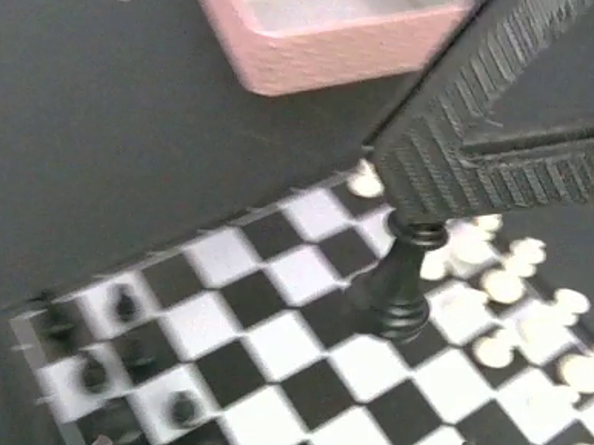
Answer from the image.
Q: Estimate the real-world distance between pixel (x=268, y=59) and pixel (x=374, y=217).
A: 5.5 in
B: 3.3 in
C: 2.0 in
D: 1.2 in
A: A
Q: Can you tell how far pixel (x=483, y=425) is from the camera?
A: 24.2 in
B: 11.7 in
A: B
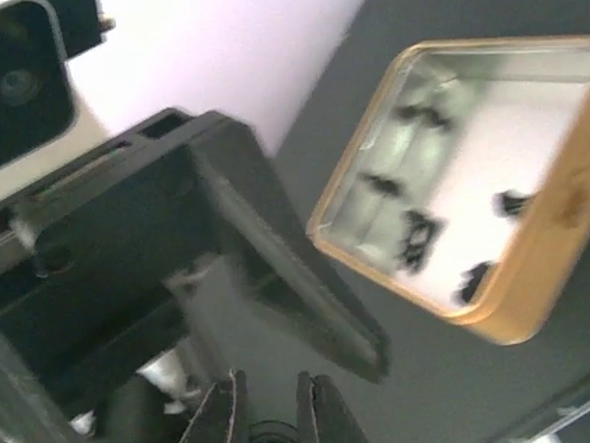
Q: Estimate the real-world distance between pixel (x=9, y=319) and pixel (x=404, y=193).
A: 2.5 in
B: 8.1 in
C: 4.5 in
D: 14.6 in
A: D
Q: Can you tell how far pixel (x=315, y=97) is from the camera?
A: 26.1 in
B: 5.8 in
C: 2.8 in
D: 12.3 in
A: A
